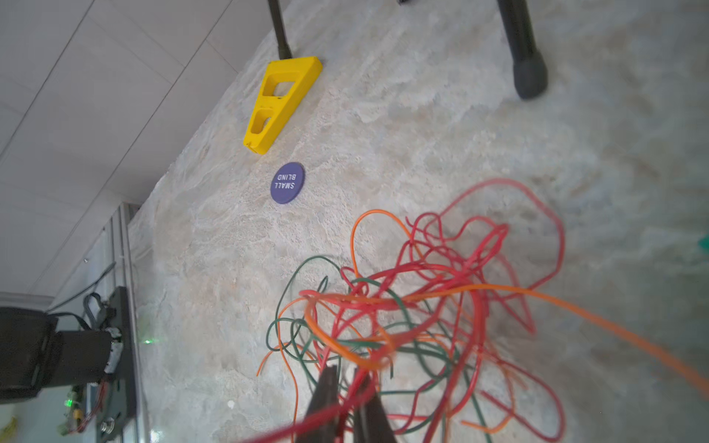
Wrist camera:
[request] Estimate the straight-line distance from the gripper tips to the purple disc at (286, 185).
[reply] 231 millimetres away.
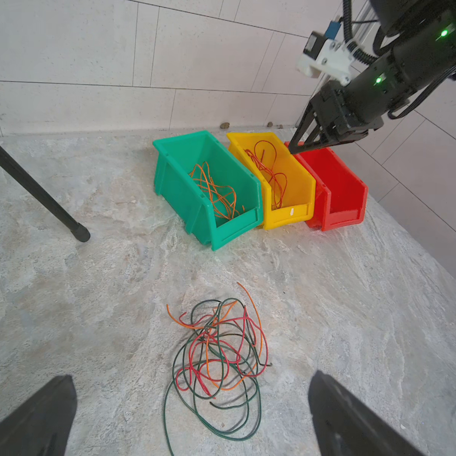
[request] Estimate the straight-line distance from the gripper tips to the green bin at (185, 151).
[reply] 398 millimetres away.
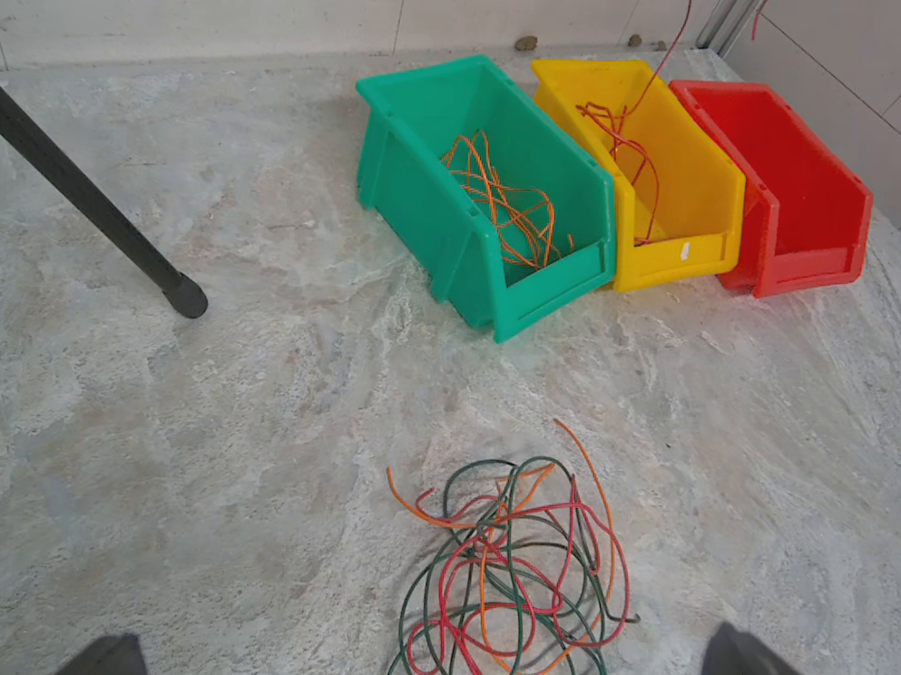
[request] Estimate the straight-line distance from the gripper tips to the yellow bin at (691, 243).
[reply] 409 millimetres away.
